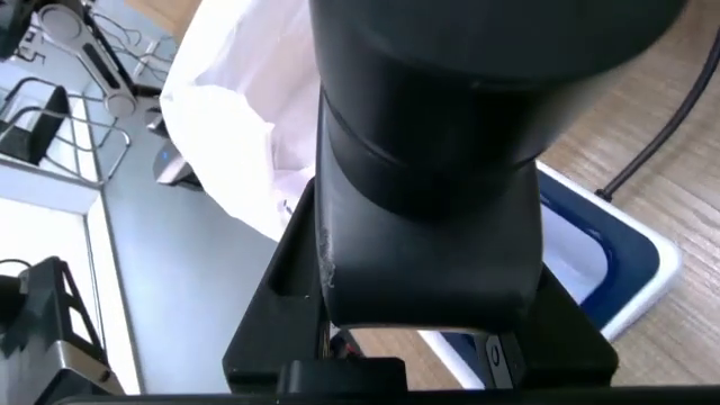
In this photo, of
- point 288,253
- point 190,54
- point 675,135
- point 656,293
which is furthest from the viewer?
point 190,54

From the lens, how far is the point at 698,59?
197mm

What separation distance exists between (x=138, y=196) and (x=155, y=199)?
251 mm

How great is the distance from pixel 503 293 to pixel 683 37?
233 mm

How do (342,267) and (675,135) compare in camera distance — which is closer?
(342,267)

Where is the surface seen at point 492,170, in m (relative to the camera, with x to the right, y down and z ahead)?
(0.020, -0.005, 0.054)

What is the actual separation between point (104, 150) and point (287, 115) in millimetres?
3019

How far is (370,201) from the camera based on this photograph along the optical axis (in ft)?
0.228

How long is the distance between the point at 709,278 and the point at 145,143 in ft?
9.002

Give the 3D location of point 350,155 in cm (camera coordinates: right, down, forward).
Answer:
(-0.1, -0.8, 6.3)

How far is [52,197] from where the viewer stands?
238.6 cm

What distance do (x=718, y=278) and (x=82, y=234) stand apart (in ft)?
9.713

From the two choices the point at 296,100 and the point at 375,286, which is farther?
the point at 296,100

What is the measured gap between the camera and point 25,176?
2.285 m

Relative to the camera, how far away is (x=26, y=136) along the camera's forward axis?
2.241m

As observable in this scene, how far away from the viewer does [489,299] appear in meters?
0.067

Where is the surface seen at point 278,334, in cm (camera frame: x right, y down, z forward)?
(-1.7, 2.8, 7.8)

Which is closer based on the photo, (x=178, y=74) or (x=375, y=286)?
(x=375, y=286)

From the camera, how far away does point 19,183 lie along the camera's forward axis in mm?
2268

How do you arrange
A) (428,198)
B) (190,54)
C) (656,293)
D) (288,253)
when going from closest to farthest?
(428,198) → (288,253) → (656,293) → (190,54)

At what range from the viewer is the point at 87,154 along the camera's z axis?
2717 mm

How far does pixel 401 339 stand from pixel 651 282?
0.503ft

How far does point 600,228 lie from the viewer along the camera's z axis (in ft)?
0.490
